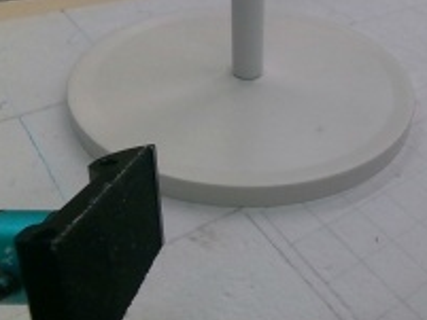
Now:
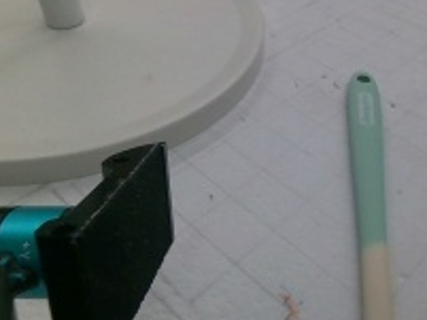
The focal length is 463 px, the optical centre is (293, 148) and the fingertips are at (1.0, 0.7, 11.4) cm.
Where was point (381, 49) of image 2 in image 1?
out of view
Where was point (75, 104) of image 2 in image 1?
[262, 145]
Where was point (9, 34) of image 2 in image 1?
[205, 80]
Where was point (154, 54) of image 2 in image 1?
[322, 109]
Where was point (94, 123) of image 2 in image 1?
[279, 164]
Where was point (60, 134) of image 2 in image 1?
[254, 169]
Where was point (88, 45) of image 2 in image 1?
[267, 96]
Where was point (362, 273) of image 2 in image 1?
out of view
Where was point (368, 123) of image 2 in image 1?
out of view
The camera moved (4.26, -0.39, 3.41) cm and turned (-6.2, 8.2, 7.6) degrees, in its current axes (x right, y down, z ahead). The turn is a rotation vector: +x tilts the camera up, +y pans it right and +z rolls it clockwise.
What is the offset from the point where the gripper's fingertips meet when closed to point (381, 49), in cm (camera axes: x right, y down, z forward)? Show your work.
Same point in image 1: out of view, so can't triangulate
Depth ≈ 26.9 cm
Right of the camera = (x - centre x) * depth / focal length = (381 - 293) * 26.9 / 463 = 5.1 cm
Down from the camera = (y - centre y) * depth / focal length = (49 - 148) * 26.9 / 463 = -5.8 cm
Offset = (right, down, depth) - fingertips = (5.1, -5.8, 26.9) - (1.0, 0.7, 11.4) = (4.1, -6.5, 15.5) cm
Between the fingers? no
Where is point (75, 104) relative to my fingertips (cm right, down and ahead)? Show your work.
Same point in image 1: (262, 145)
Lens distortion: small
Corrected for the turn = (262, 145) rotated by (6.2, -8.2, -7.6) degrees = (191, 103)
Shift in x = 191 - 75 = 116 px
Pixels from centre = 191 - 293 = -102 px
Depth = (focal length * move right - pixels from centre * move ahead) / shift = (463 * 4.26 - (-102) * 3.41) / 116 = (1972.38 - (-347.82)) / 116 = 2320.2 / 116 = 20.0 cm
Right of the camera = (x - centre x) * depth / focal length = (75 - 293) * 20.0 / 463 = -9.4 cm
Down from the camera = (y - centre y) * depth / focal length = (104 - 148) * 20.0 / 463 = -1.9 cm
Offset = (right, down, depth) - fingertips = (-9.4, -1.9, 20.0) - (1.0, 0.7, 11.4) = (-10.4, -2.6, 8.6) cm
Between the fingers? no
